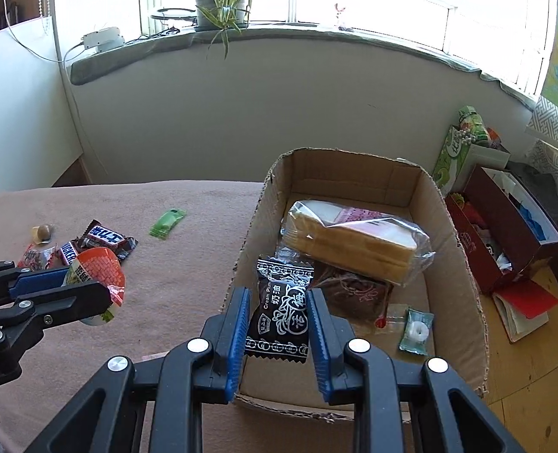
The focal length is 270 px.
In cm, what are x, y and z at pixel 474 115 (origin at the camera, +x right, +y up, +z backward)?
(54.9, 31.0, -54.7)

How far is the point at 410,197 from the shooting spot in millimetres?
298

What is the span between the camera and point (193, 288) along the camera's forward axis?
0.232 metres

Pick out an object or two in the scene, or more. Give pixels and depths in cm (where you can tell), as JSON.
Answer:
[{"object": "red box", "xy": [500, 232], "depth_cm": 49.6}, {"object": "dark red packet", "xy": [353, 296], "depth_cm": 19.8}, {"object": "clear wrapped mint", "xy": [416, 328]}, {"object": "black plum candy packet", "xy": [280, 315], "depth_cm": 11.2}]

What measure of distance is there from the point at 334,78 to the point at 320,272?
55.4 centimetres

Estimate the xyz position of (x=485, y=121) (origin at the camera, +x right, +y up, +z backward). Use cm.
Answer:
(64.9, 32.8, -59.6)

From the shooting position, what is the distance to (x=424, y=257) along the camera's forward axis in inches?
6.77

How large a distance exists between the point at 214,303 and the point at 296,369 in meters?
0.091

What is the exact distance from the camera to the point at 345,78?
578 mm

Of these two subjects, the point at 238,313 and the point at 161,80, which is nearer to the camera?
the point at 238,313

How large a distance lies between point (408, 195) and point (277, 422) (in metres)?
0.280

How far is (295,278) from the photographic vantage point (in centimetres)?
12.6

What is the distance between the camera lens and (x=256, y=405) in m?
0.109

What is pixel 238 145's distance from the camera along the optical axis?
27.97 inches

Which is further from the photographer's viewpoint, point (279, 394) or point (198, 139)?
point (198, 139)

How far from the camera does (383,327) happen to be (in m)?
0.179

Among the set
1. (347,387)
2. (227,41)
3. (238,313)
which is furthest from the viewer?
(227,41)

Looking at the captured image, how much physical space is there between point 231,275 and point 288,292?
13.4 centimetres
